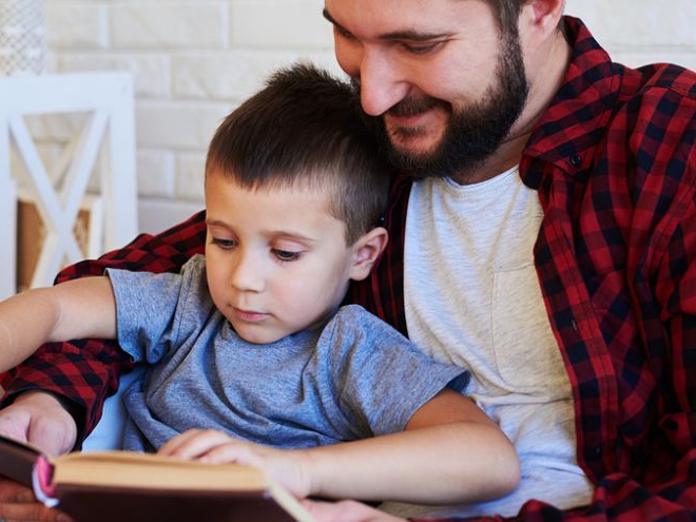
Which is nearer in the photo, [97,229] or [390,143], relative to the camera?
[390,143]

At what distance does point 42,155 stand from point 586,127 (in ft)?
5.07

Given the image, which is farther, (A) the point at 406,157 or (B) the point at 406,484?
(A) the point at 406,157

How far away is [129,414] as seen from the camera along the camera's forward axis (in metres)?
1.39

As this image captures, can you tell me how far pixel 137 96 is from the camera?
2347 millimetres

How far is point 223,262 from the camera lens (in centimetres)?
128

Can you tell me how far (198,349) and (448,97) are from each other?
41 centimetres

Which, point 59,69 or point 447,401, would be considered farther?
point 59,69

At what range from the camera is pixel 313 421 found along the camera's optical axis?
125 cm

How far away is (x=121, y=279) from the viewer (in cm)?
137

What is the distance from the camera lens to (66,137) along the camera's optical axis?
245 centimetres

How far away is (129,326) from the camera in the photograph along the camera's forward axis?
1.35 metres

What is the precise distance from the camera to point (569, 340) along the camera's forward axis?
1.18 metres

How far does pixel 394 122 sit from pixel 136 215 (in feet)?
3.76

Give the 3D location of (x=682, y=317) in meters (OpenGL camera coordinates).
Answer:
(0.33, -0.06, -1.12)

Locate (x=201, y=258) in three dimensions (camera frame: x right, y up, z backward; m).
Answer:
(-0.18, 0.00, -1.40)

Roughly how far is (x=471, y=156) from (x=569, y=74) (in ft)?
0.48

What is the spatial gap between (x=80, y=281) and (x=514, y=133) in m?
0.55

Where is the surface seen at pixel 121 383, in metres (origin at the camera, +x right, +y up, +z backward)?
(-0.28, -0.15, -1.40)

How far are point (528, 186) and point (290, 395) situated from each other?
0.36 metres

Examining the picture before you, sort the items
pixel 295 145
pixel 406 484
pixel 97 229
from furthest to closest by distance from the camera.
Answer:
pixel 97 229 > pixel 295 145 > pixel 406 484

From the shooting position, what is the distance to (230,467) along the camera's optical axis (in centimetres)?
83

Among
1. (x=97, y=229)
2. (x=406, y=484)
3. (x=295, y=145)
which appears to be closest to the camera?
(x=406, y=484)
